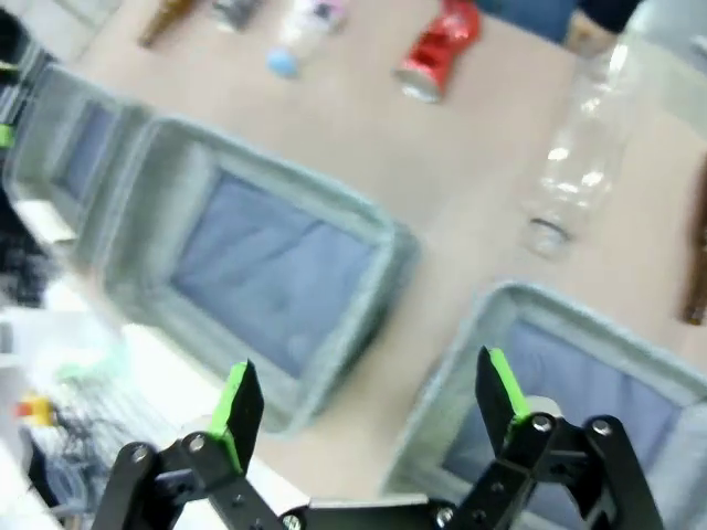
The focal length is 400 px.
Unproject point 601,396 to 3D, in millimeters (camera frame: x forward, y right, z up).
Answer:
(324, 238, -119)

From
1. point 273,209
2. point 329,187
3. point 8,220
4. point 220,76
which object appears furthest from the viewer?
point 8,220

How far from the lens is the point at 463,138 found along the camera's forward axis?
40.2 centimetres

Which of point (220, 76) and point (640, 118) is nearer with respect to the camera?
point (640, 118)

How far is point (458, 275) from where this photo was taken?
0.39 meters

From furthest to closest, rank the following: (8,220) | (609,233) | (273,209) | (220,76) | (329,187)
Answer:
(8,220) > (220,76) > (273,209) > (609,233) > (329,187)

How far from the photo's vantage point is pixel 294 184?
1.294 feet

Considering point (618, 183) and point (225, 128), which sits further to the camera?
point (225, 128)

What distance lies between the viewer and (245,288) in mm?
434

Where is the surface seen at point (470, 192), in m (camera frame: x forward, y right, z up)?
(0.393, 0.118, 0.081)

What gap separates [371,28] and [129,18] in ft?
1.66

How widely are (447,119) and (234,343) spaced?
337 millimetres

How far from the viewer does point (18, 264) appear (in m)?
1.50

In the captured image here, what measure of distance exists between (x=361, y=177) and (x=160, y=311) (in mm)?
279

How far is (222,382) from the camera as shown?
0.39m

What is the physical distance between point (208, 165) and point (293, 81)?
14.9cm

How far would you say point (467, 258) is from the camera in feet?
1.26

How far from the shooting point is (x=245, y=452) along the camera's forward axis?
11.6 cm

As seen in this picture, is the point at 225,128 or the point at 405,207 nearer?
the point at 405,207

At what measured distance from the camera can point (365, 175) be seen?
0.42 m

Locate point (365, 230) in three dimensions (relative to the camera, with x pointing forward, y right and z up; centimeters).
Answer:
(38.4, 1.1, 4.0)

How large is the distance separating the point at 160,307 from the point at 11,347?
40.0 centimetres

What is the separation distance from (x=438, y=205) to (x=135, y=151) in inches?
14.29
